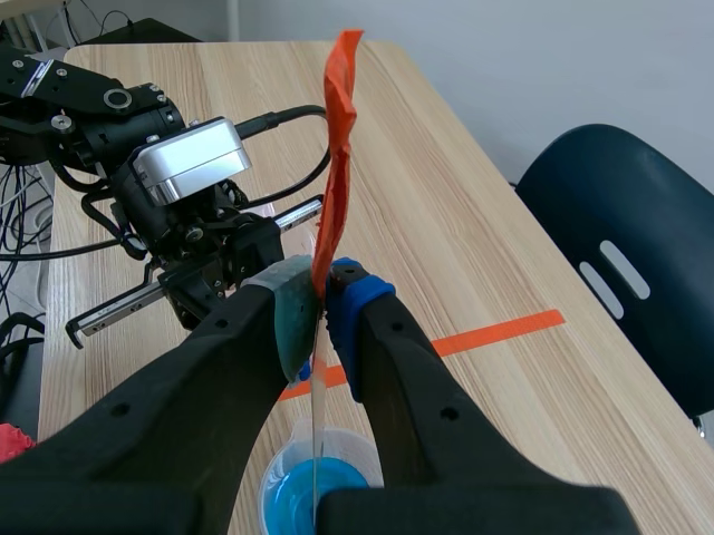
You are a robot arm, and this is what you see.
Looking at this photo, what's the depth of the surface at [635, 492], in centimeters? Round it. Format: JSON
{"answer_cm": 40}
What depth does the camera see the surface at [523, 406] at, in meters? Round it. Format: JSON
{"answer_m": 0.44}
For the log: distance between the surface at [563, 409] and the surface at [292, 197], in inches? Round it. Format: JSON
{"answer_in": 16}
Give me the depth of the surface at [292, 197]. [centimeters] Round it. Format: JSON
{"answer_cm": 56}
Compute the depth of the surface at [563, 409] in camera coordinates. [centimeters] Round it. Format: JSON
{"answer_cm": 44}
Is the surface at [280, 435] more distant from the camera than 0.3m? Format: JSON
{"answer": true}
